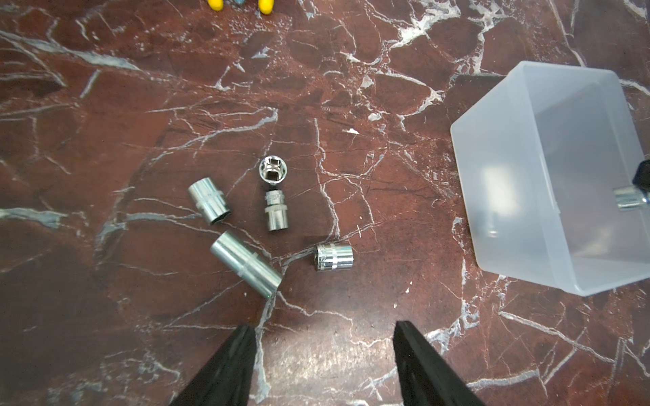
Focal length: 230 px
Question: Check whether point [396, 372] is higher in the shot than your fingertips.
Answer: No.

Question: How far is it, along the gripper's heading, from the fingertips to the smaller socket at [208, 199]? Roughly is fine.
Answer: Measured along the approach axis, the fingertips are short of the smaller socket at [208, 199] by 7 centimeters.

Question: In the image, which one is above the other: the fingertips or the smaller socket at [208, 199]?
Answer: The smaller socket at [208, 199] appears above the fingertips in the image.

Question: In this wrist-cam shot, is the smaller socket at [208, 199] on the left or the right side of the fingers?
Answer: Relative to the end effector, the smaller socket at [208, 199] falls on the left.

